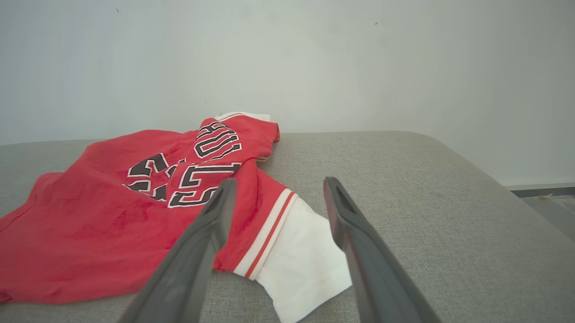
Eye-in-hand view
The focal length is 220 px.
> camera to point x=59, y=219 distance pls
215 mm
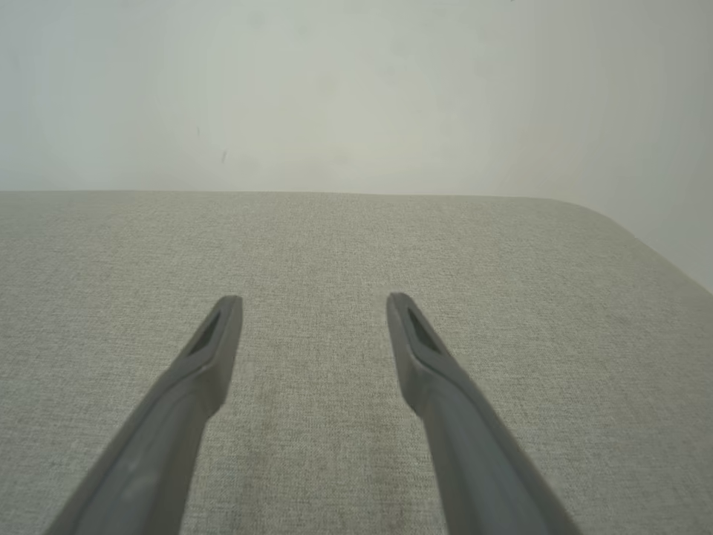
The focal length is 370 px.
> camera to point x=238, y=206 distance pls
375 mm
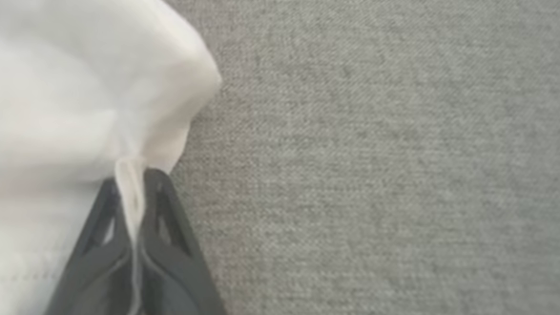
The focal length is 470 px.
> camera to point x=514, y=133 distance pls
127 mm
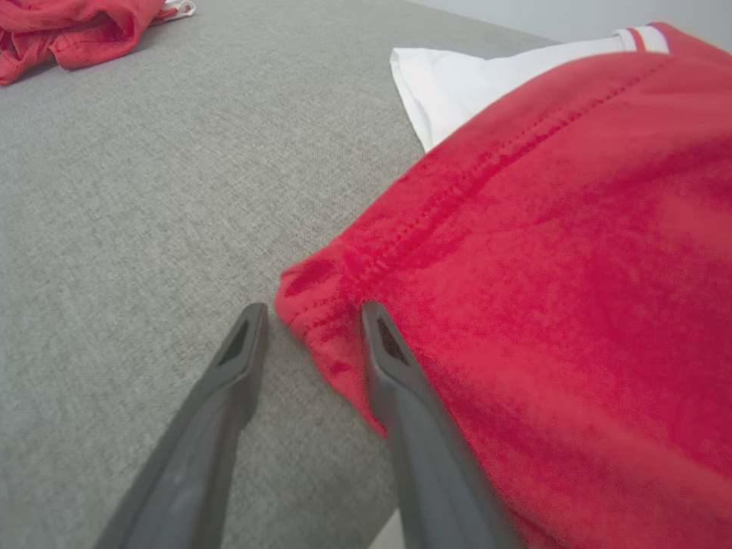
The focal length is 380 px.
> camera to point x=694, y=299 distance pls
102 mm
